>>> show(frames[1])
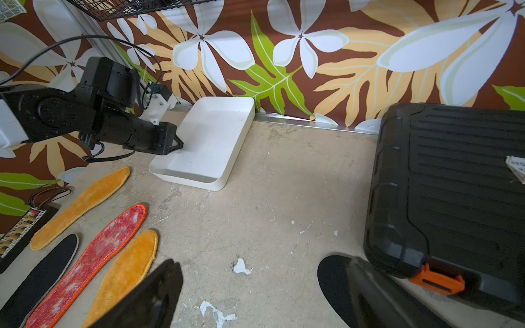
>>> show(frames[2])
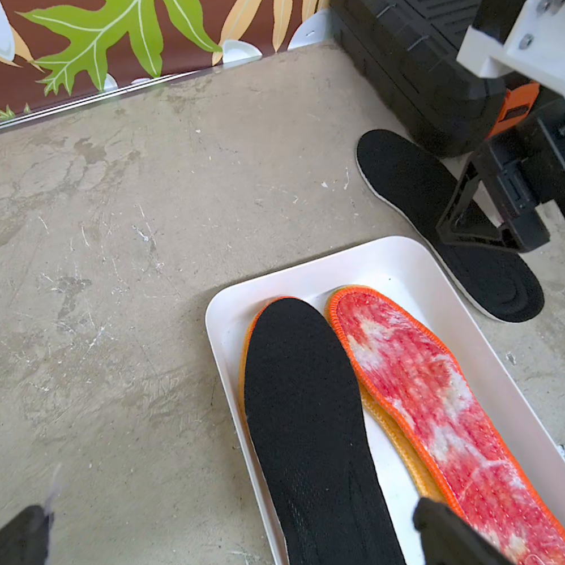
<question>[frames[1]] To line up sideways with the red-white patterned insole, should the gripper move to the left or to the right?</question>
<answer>Left</answer>
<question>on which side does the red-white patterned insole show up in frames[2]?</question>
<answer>Right</answer>
